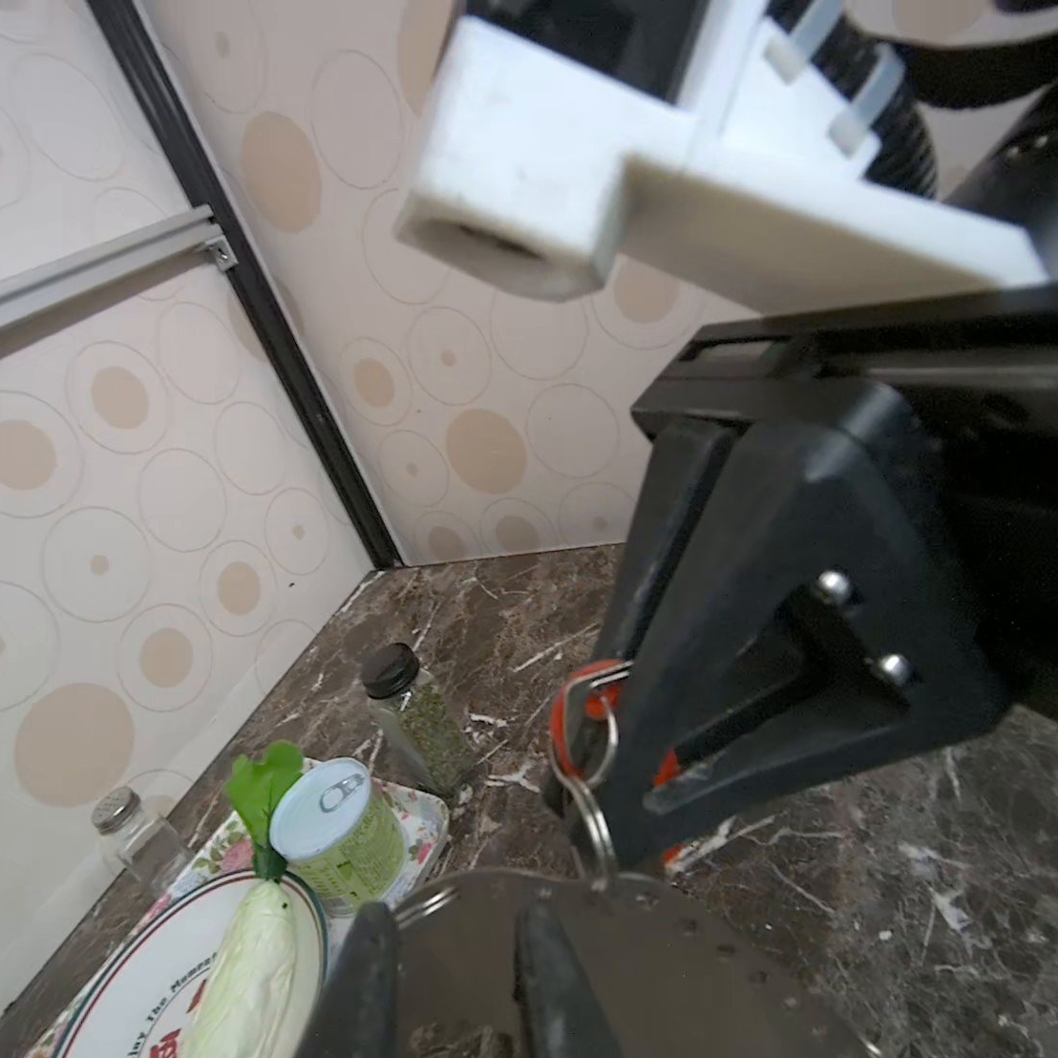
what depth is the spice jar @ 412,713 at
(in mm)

Maybe 453 mm.

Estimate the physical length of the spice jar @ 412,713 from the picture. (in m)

About 0.12 m, I think.

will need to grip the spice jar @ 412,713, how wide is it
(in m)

Close to 0.05 m.

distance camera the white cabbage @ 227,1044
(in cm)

34 cm, roughly.

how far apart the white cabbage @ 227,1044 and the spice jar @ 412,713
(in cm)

Looks like 20 cm.

